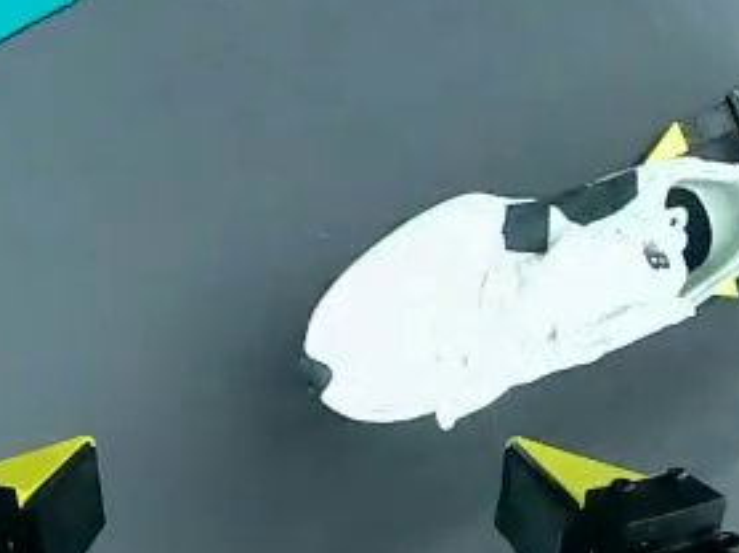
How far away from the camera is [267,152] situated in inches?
12.66

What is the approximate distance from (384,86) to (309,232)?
10.2 centimetres

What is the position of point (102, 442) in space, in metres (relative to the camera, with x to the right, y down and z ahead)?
(-0.161, 0.105, 0.307)

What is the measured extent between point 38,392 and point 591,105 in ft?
1.345

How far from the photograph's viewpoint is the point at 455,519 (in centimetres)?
34.1

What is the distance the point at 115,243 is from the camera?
12.13 inches

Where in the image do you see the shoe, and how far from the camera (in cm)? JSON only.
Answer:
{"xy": [522, 293], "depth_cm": 26.6}

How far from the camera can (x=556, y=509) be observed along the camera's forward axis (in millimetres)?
87

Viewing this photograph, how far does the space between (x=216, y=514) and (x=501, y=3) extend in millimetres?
381

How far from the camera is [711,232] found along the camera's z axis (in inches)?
12.77

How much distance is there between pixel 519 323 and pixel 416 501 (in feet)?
0.476

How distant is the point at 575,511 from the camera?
81 millimetres

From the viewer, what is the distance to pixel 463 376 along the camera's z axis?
26.9cm

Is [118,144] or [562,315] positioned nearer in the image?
[562,315]

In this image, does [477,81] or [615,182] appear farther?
[477,81]

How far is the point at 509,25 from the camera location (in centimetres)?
34.5

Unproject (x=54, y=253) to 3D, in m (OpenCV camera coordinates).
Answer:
(-0.190, -0.011, 0.302)
